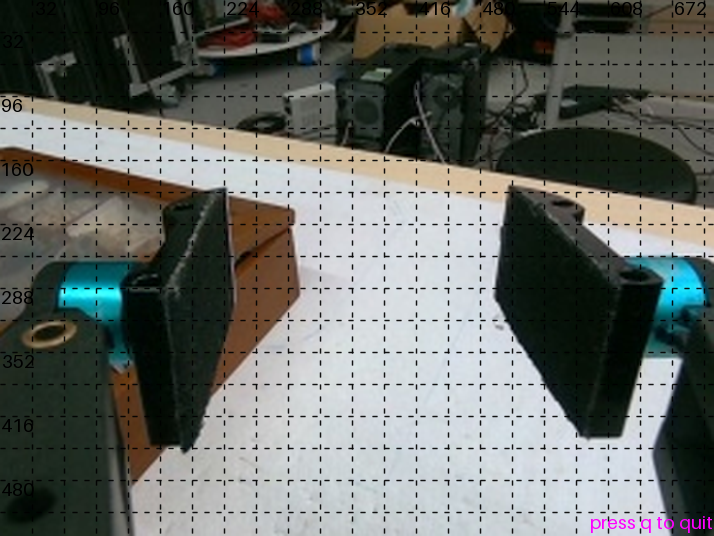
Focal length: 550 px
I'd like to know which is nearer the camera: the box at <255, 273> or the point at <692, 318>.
The point at <692, 318>
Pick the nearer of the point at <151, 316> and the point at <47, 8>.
The point at <151, 316>
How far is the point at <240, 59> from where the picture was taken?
116.5 inches
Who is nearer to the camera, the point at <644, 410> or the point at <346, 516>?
The point at <346, 516>
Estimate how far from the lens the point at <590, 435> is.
3.4 inches
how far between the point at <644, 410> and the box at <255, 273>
7.9 inches
